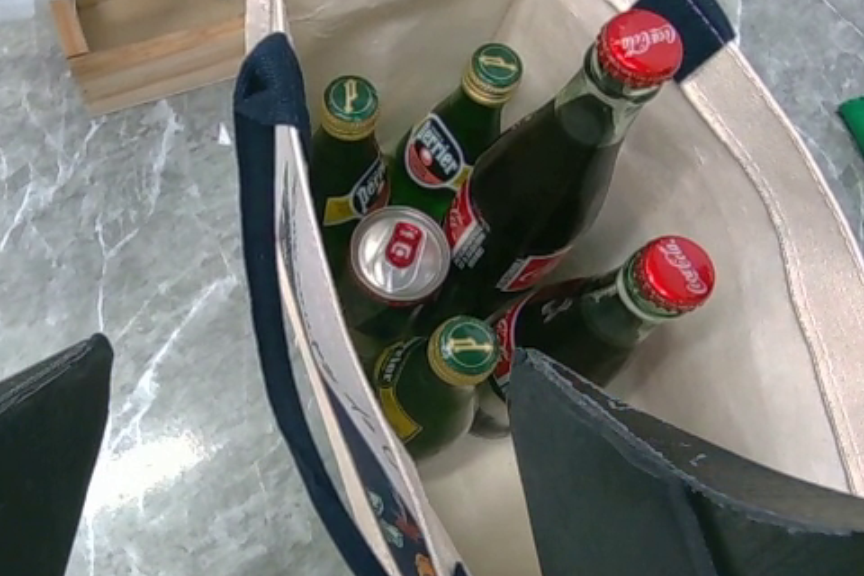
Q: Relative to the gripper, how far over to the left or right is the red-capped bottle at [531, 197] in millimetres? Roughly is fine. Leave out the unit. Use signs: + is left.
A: -87
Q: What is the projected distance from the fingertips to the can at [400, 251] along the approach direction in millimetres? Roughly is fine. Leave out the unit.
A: 158
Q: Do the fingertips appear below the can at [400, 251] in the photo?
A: yes
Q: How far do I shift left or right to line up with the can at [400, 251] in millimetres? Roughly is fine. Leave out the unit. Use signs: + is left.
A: -36
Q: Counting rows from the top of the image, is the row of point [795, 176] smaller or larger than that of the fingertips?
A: smaller
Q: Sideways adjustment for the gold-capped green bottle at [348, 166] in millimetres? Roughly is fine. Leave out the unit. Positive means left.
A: -10
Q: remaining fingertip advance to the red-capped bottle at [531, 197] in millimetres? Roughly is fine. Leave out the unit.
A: 135
